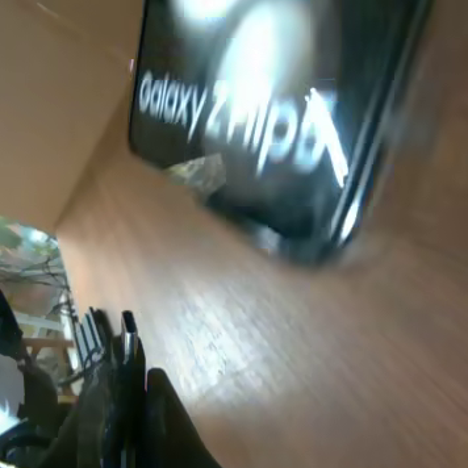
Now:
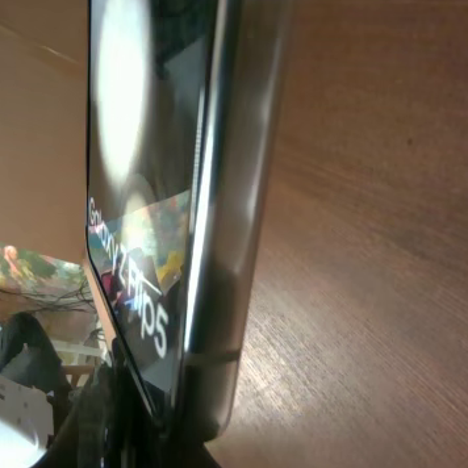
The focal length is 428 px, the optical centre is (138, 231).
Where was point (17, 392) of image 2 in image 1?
out of view
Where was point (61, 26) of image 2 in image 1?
out of view
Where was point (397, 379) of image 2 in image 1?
[386, 364]
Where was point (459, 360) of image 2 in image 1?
[453, 348]
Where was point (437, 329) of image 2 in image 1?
[432, 316]
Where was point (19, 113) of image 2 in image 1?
out of view
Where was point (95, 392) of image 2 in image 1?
on the gripper
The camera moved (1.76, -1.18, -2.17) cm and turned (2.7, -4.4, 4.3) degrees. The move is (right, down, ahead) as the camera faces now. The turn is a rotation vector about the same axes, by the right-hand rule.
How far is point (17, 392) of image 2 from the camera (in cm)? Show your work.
In image 1: out of view, so can't triangulate
Depth ~ 40.7 cm
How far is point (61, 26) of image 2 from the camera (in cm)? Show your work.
In image 1: out of view, so can't triangulate
Depth ~ 78.4 cm
